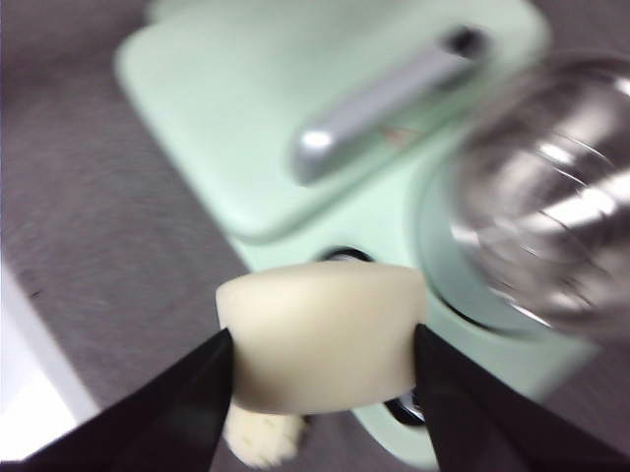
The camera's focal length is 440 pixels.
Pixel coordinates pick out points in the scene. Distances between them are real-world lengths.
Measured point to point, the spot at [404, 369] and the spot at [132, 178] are 0.308 m apart.
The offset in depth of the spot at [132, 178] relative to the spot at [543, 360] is 0.065 m.
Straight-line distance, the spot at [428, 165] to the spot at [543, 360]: 0.149 m.
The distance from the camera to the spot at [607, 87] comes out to 0.242 m.
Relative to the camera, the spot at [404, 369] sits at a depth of 0.114 m.
